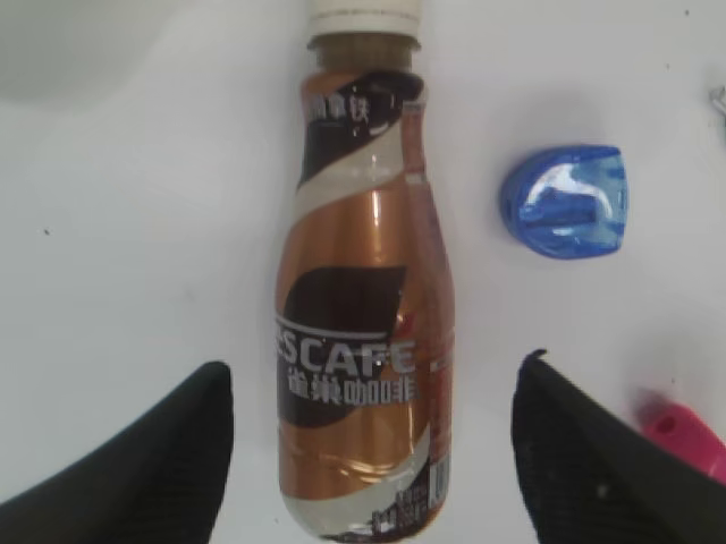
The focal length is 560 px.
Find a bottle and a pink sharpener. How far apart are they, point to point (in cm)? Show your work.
Bottle: pixel (364, 299), depth ≈ 15.2 cm
Pink sharpener: pixel (676, 430), depth ≈ 20.0 cm
Gap across the image ≈ 12.2 cm
Depth gap = 20.0 - 15.2 = 4.8 cm
Total distance = √(gap across the image² + depth gap²) = √(12.2² + 4.8²) = 13.1 cm
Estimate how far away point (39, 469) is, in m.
0.22
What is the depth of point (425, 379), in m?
0.16
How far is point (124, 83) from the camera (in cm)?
19.0
